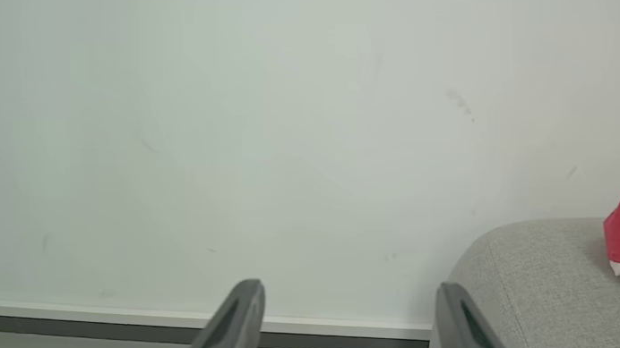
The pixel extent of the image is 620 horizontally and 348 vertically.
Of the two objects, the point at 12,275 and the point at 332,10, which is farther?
the point at 12,275

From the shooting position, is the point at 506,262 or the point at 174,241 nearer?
the point at 506,262

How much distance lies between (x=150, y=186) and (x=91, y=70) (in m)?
0.166

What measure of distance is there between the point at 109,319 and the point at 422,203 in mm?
582

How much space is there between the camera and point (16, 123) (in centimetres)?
67.3

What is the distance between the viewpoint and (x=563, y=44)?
0.523 metres

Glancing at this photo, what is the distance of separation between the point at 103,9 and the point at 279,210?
328mm

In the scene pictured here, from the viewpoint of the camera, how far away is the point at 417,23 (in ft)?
1.787

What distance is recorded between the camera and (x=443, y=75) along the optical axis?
0.559 meters

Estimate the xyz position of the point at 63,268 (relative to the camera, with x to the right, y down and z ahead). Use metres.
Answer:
(-0.422, 0.162, 0.758)

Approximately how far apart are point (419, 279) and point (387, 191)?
0.159 m

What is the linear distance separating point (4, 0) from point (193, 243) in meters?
0.386

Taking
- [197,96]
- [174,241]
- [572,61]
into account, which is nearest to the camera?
[572,61]

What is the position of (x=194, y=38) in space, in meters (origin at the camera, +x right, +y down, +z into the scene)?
(-0.141, -0.162, 0.594)

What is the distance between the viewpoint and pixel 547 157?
56.8 cm

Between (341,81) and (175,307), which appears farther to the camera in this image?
(175,307)

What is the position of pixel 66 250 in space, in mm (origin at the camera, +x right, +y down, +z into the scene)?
(-403, 127, 743)

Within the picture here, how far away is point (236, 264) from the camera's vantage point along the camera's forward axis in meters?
0.705

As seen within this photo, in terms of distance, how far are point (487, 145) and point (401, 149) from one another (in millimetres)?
114

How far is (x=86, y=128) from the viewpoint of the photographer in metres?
0.658

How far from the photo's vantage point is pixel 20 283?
2.574 feet

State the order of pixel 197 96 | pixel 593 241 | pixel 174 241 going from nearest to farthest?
pixel 593 241
pixel 197 96
pixel 174 241

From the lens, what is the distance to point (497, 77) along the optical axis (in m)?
0.548
